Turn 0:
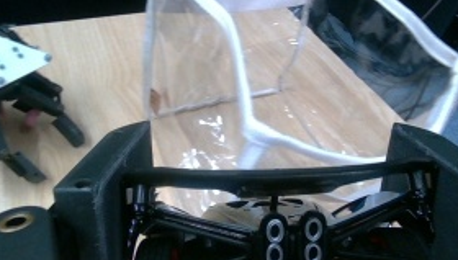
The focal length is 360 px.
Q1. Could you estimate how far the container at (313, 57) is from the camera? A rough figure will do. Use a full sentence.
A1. In this image, the depth of the container at (313, 57) is roughly 61cm.

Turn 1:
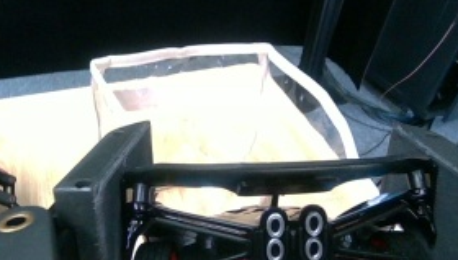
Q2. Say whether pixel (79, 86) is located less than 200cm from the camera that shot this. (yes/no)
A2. yes

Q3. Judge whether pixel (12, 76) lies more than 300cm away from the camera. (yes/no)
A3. no

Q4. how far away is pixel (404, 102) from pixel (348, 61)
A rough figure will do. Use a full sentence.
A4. The segment joining pixel (348, 61) and pixel (404, 102) has a length of 33cm.

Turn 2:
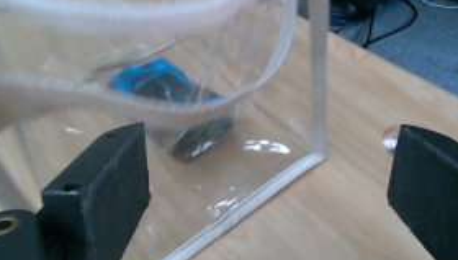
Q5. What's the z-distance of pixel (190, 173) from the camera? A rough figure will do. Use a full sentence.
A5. Pixel (190, 173) sits 29cm from the camera.

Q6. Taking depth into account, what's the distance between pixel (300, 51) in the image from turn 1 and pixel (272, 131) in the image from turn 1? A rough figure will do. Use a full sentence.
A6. From pixel (300, 51) in the image from turn 1 to pixel (272, 131) in the image from turn 1 it is 132cm.

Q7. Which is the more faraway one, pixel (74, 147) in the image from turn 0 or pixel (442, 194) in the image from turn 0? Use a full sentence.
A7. Between pixel (74, 147) in the image from turn 0 and pixel (442, 194) in the image from turn 0, the greater distance from the camera belongs to pixel (74, 147) in the image from turn 0.

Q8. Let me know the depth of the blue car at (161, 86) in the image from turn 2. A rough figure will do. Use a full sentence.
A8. Relative to the camera, the blue car at (161, 86) in the image from turn 2 sits at a depth of 38cm.

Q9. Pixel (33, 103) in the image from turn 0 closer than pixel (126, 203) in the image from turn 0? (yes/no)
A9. no

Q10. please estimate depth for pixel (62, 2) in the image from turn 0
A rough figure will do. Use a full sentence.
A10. The picture puts pixel (62, 2) in the image from turn 0 at a depth of 135cm.

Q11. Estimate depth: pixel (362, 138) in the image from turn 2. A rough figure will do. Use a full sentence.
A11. The scene depth at pixel (362, 138) in the image from turn 2 is 31cm.

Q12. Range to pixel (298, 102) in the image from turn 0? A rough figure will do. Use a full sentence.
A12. Relative to the camera, pixel (298, 102) in the image from turn 0 sits at a depth of 52cm.

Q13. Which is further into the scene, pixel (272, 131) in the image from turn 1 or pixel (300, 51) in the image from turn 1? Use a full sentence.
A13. Of pixel (272, 131) in the image from turn 1 and pixel (300, 51) in the image from turn 1, the one sitting further away is pixel (300, 51) in the image from turn 1.

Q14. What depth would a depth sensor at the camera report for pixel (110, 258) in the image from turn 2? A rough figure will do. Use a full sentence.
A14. The picture puts pixel (110, 258) in the image from turn 2 at a depth of 8cm.

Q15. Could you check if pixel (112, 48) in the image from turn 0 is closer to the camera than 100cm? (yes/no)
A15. yes

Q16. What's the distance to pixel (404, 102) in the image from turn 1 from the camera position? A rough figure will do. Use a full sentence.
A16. The picture puts pixel (404, 102) in the image from turn 1 at a depth of 161cm.

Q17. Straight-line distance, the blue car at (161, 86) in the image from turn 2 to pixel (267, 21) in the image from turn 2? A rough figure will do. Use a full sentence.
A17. Between the blue car at (161, 86) in the image from turn 2 and pixel (267, 21) in the image from turn 2, the distance is 17cm.

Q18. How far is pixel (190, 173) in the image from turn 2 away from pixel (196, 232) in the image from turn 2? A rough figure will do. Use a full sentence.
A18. The distance separating pixel (190, 173) in the image from turn 2 and pixel (196, 232) in the image from turn 2 is roughly 5cm.

